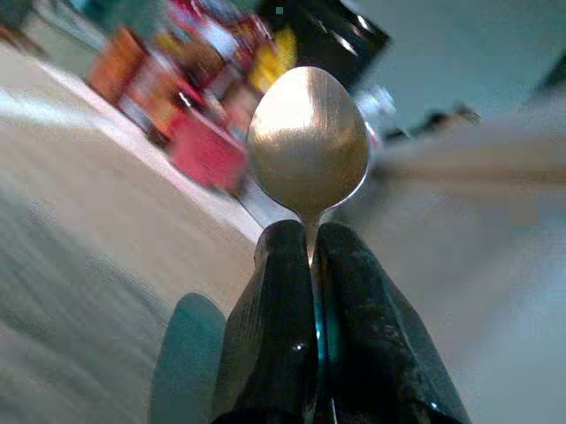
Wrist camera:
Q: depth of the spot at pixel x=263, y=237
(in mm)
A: 90
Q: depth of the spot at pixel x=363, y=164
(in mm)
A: 118
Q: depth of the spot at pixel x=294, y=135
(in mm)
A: 118
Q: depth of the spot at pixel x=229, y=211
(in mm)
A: 460
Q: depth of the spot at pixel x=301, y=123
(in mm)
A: 118
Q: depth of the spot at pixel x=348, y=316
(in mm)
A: 61
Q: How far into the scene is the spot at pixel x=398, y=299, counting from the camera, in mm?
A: 64
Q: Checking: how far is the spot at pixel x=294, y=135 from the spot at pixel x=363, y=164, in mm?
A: 25
